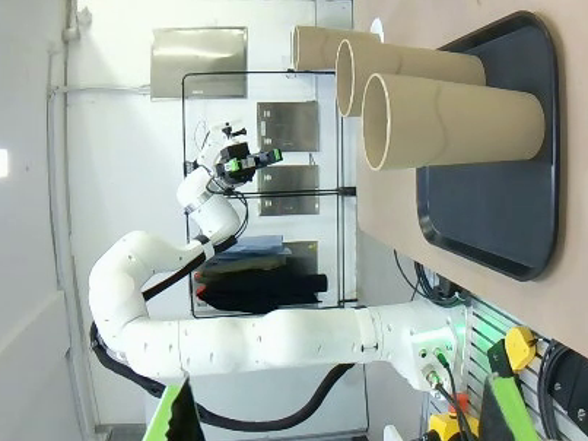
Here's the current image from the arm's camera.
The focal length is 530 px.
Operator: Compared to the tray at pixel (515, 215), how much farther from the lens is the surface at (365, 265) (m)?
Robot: About 3.56 metres.
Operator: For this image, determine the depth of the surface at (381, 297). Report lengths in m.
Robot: About 3.71 metres.
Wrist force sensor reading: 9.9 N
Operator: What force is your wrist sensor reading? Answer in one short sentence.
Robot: My wrist force sensor reads 9.9 N.
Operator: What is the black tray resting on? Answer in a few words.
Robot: On the table
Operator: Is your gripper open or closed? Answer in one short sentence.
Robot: My gripper is open.
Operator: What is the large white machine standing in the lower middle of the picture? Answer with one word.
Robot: Robot
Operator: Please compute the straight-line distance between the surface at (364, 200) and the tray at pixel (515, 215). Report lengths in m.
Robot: About 0.61 metres.
